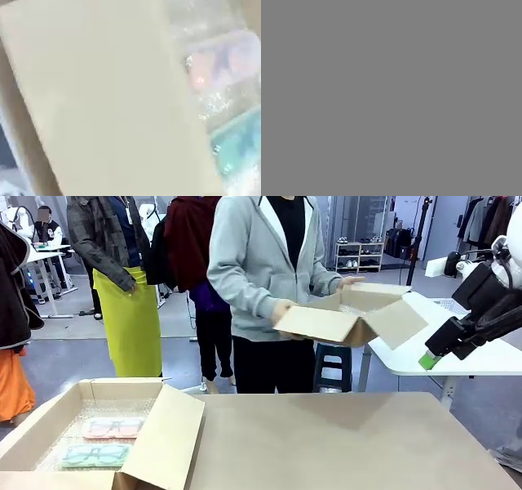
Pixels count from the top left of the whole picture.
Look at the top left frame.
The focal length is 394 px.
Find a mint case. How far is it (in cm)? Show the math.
Location: (248, 137)
Edge pixels: (234, 119), (260, 160)
Span in pixels = sqrt((260 - 234)^2 + (160 - 119)^2) = 49 px
True span ≈ 6.5 cm
Distance = focal length * true span / span in pixels = 394 * 6.5 / 49 = 52.3 cm
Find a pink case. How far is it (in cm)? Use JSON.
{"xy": [222, 63], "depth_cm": 52.7}
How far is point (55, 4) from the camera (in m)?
0.28
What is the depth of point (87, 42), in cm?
28.5
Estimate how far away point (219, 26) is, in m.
0.53
